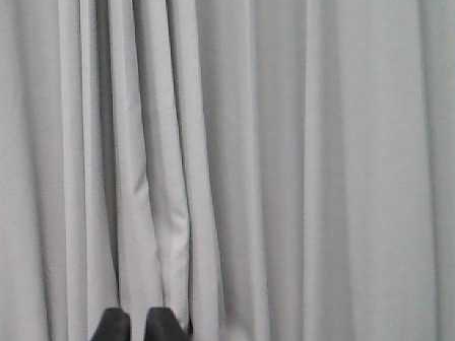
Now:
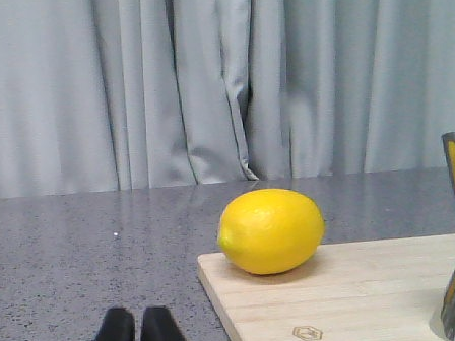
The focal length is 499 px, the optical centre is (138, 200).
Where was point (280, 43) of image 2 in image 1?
[218, 284]
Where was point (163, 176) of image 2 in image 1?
out of view
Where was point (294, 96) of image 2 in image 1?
[231, 328]
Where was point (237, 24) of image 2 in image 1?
[177, 268]
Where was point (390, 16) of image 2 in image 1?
[315, 261]
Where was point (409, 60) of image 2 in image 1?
[335, 298]
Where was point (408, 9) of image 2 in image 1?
[331, 254]
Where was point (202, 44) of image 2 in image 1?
[145, 283]
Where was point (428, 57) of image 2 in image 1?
[351, 294]
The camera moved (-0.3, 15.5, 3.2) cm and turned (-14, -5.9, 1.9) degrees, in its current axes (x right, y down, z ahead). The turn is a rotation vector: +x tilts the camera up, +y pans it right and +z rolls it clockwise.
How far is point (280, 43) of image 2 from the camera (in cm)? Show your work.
Same point in image 1: (218, 284)
Lens distortion: small
With the camera's turn undone = (218, 284) rotated by (14, 5.9, -1.9) degrees = (272, 158)
Parallax in y = 158 - 43 = 115 px
Pixels from centre = 158 - 200 = -42 px
Depth = (focal length · move down - pixels from centre · move ahead) / parallax = (499 · 15.5 - (-42) · 3.2) / 115 = (7734.5 - (-134.4)) / 115 = 7868.9 / 115 = 68.4 cm
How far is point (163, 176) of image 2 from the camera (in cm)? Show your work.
Same point in image 1: out of view, so can't triangulate
Estimated depth ≈ 74.7 cm
